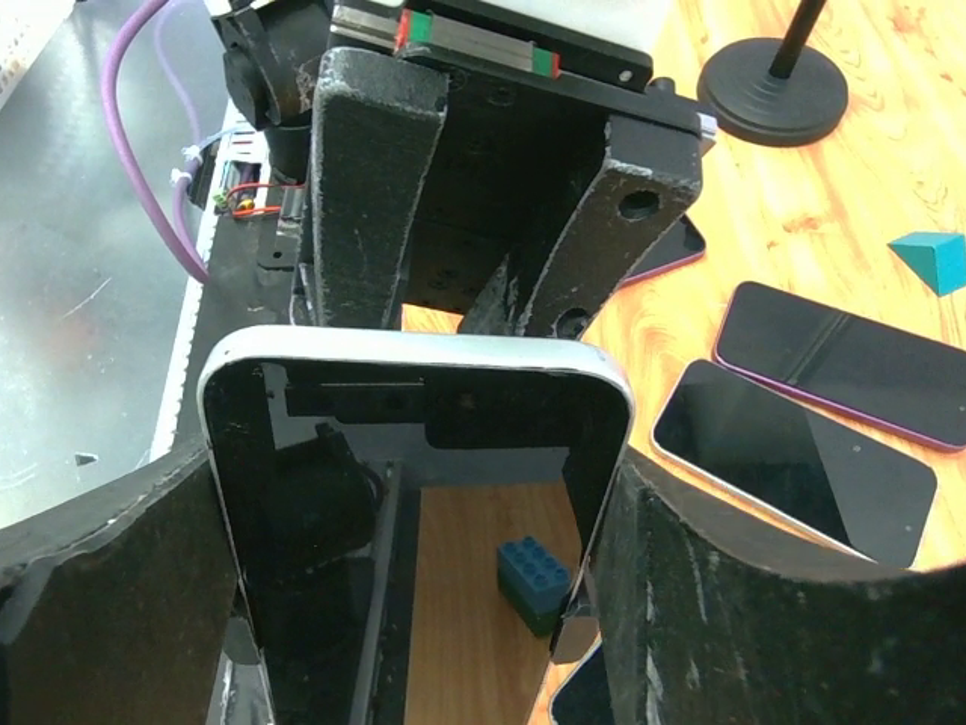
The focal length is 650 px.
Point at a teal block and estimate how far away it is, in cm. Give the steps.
Location: (932, 252)
Edges: (929, 233), (929, 286)
Size in the image = 286 − 233 = 53 px
True size ≈ 3.5 cm
Depth = focal length × true size / size in the image = 650 × 3.5 / 53 = 42.9 cm
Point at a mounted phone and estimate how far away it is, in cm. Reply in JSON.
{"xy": [358, 416], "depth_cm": 10.3}
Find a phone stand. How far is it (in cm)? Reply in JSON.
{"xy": [772, 83], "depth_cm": 49.9}
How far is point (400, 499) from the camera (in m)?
0.114
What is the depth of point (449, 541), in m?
0.120
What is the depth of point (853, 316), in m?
0.409
